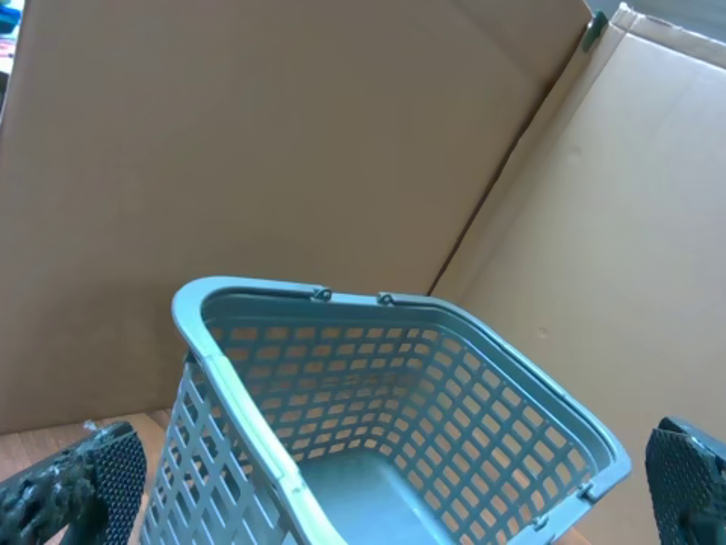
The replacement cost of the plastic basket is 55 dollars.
Input: Estimate the distance between the camera and the spot at (38, 186). Answer in a sentence.
Output: The spot at (38, 186) sits 17.2 in from the camera.
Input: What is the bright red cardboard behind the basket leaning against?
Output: The cardboard is brown, not red.
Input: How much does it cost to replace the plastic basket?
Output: Replacing the plastic basket costs 55 dollars.
Input: Is the basket at (368, 305) set back farther from the camera than the spot at (613, 510)? Reply YES or NO.
Output: NO
Input: How far into the scene is the spot at (294, 230), counting from the camera? Answer in a sentence.
Output: The spot at (294, 230) has a depth from the camera of 25.6 in.
Input: What depth would a depth sensor at the camera report for the spot at (250, 241)? Answer in a sentence.
Output: The spot at (250, 241) lies at roughly 24.2 in from the camera.
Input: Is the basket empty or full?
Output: It looks empty.
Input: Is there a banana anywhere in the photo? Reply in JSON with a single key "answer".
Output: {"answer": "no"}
